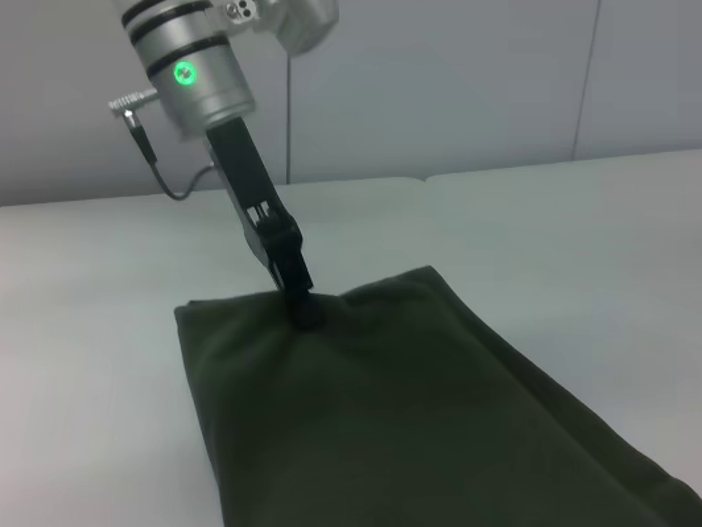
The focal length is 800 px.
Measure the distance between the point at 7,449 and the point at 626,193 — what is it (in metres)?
0.720

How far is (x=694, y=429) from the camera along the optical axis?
505 millimetres

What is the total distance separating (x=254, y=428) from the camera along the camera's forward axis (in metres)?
0.480

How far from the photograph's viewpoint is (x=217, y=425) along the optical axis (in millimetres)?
482

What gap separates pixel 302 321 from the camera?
0.585 m

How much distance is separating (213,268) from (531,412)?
32.1 centimetres

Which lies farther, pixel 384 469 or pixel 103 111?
pixel 103 111

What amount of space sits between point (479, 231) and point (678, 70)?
434mm

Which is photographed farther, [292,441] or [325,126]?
[325,126]

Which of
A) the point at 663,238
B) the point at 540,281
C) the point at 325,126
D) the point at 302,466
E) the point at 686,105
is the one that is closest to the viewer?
the point at 302,466

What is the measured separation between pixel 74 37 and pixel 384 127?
1.163 ft

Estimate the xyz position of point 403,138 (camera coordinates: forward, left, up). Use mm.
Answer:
(968, -63, 152)

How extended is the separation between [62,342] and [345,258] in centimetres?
26.2

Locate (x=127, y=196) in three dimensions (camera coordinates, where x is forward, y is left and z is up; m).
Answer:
(0.889, 0.248, 0.075)

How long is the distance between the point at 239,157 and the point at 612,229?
18.12 inches

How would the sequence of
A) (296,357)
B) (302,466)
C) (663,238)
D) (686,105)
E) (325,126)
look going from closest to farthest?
(302,466) → (296,357) → (663,238) → (325,126) → (686,105)

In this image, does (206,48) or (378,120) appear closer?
(206,48)

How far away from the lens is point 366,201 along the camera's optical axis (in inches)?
34.61

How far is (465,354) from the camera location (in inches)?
22.18

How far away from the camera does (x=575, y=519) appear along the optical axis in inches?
16.63

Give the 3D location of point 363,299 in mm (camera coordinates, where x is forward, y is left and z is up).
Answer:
(639, -10, -29)

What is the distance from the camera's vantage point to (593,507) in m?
0.431

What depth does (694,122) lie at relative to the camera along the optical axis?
109.0 centimetres
